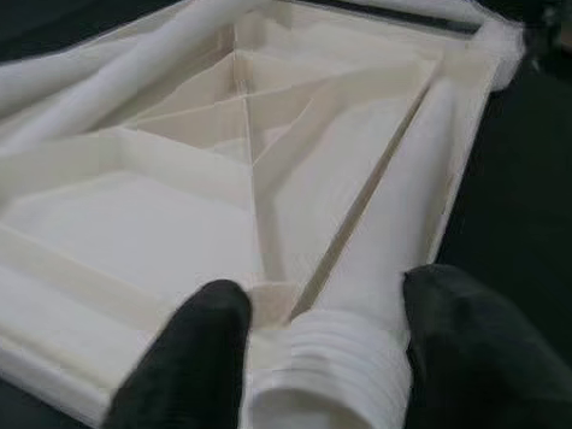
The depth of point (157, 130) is 34 cm.
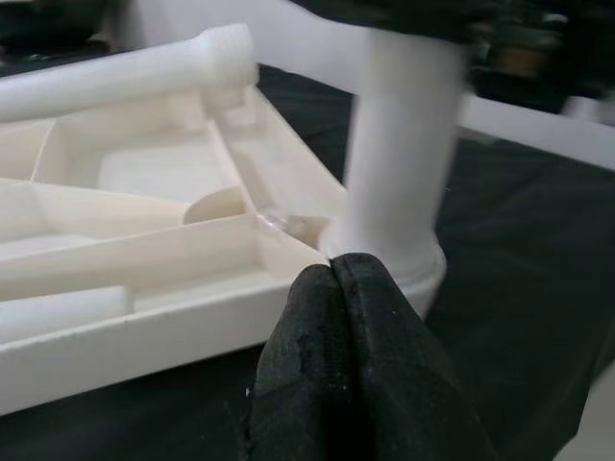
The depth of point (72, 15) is 92 cm.
